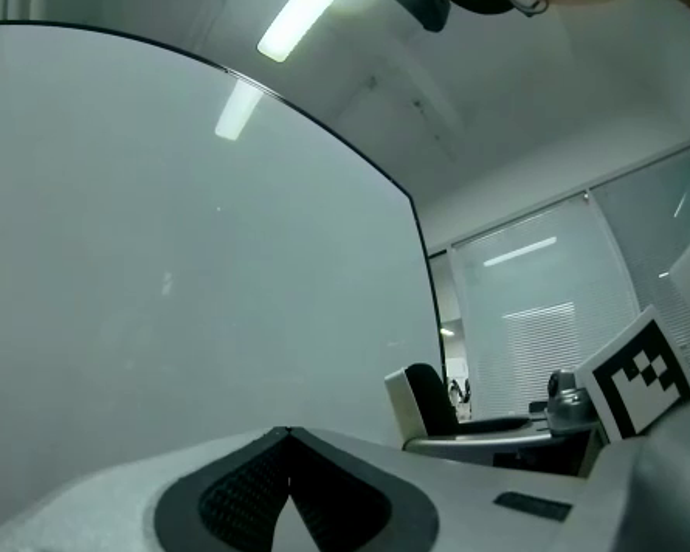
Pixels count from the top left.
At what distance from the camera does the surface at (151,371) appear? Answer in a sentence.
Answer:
That's 0.122 m.
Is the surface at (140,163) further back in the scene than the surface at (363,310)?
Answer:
Nope
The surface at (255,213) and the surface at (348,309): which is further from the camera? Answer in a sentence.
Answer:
It's the surface at (348,309).
